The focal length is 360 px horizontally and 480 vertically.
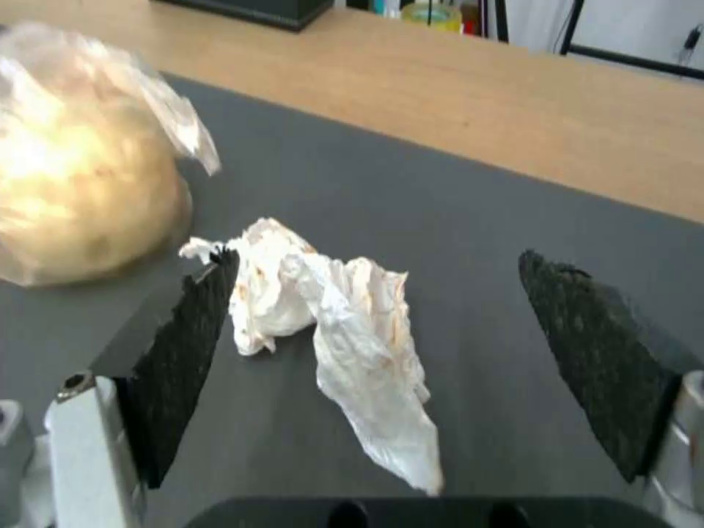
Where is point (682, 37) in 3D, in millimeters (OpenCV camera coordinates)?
(1961, -1010, 2102)

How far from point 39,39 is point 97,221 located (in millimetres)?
67

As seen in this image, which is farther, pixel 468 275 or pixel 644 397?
pixel 468 275

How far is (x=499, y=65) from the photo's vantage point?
0.402 meters

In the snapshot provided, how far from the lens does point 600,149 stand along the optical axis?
30.1 cm

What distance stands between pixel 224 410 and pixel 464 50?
410 mm

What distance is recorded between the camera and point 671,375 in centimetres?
7.2

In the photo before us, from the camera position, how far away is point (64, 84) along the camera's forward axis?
0.153 m

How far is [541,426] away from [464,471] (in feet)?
0.122

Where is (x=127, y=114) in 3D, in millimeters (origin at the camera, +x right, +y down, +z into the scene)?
(-99, -50, 157)

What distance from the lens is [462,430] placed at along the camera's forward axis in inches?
5.61

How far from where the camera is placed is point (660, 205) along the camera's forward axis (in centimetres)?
25.7

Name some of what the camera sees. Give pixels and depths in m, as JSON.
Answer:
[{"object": "mat", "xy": [477, 242], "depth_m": 0.211}, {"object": "tissue", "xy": [330, 323], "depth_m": 0.121}]

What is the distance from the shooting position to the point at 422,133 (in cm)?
28.9

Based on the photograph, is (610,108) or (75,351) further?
(610,108)

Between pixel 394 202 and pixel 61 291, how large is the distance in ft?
0.583

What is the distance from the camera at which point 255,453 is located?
0.431 feet
